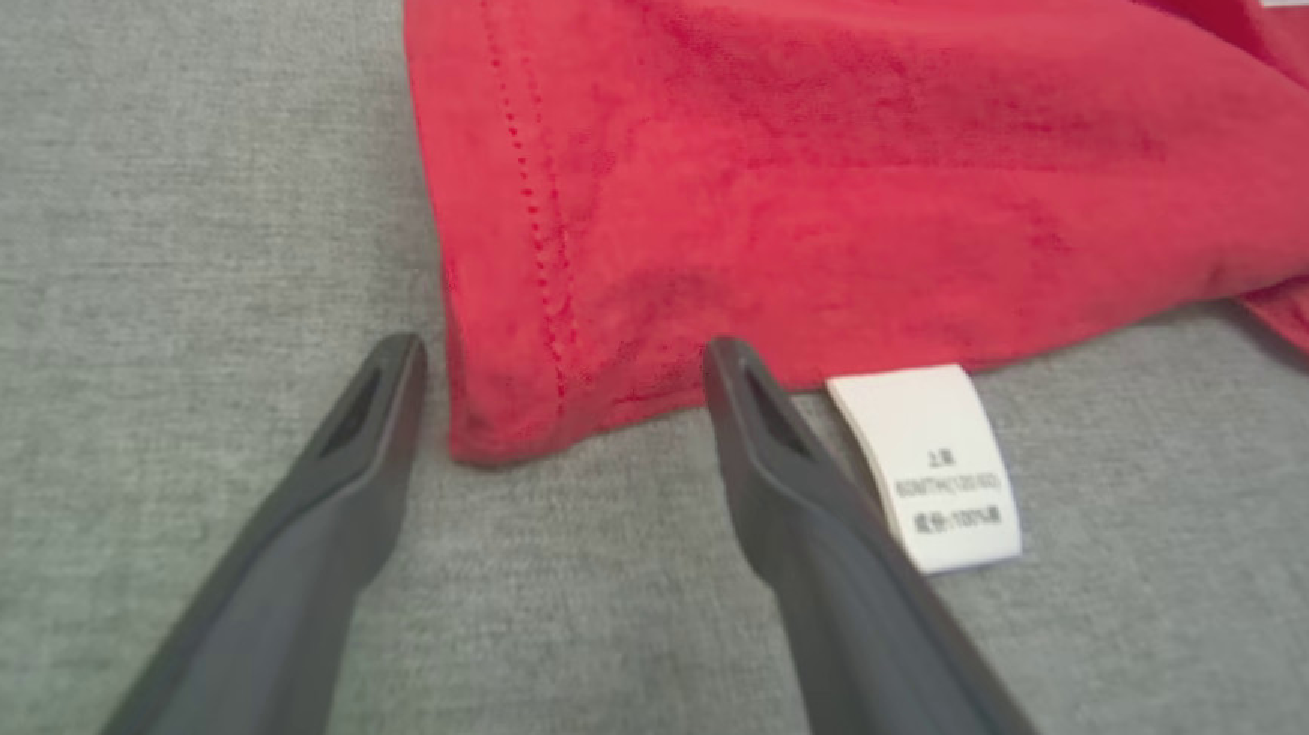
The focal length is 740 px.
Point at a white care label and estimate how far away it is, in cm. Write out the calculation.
Pixel: (929, 463)
Edge pixels: (893, 372), (981, 563)
Span in the image = √((981 − 893)² + (563 − 372)²) = 210 px
True span ≈ 3.2 cm
Distance = focal length × true span ÷ span in the image = 740 × 3.2 ÷ 210 = 11.3 cm
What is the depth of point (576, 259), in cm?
10.7
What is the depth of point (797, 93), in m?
0.128
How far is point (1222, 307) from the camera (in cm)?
15.8
